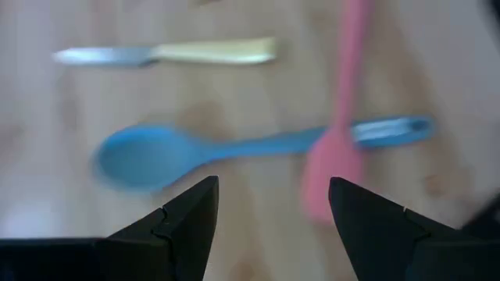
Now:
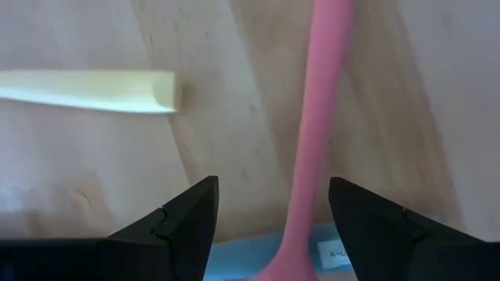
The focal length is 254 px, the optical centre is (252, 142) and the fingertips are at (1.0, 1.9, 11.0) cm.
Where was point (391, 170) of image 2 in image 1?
[394, 94]
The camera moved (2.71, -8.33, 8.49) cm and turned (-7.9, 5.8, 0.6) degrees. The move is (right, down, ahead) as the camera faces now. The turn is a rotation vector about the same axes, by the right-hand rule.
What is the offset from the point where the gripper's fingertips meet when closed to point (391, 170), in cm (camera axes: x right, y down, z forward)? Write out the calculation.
Same point in image 1: (394, 94)
Lens distortion: small
With the camera's turn undone = (394, 94) rotated by (7.9, -5.8, -0.6) degrees = (366, 59)
Shift in y = 59 − 170 = -111 px
Pixels from centre = 59 − 142 = -83 px
Depth = (focal length × move down − pixels from centre × move ahead) / shift = (254 × (-8.33) − (-83) × 8.49) / (-111) = (-2115.82 − (-704.67)) / (-111) = -1411.15 / (-111) = 12.7 cm
Right of the camera = (x − centre x) × depth / focal length = (391 − 252) × 12.7 / 254 = 7.0 cm
Down from the camera = (y − centre y) × depth / focal length = (170 − 142) × 12.7 / 254 = 1.4 cm
Offset = (right, down, depth) − fingertips = (7.0, 1.4, 12.7) − (1.0, 1.9, 11.0) = (6.0, -0.5, 1.7) cm
Between the fingers? no
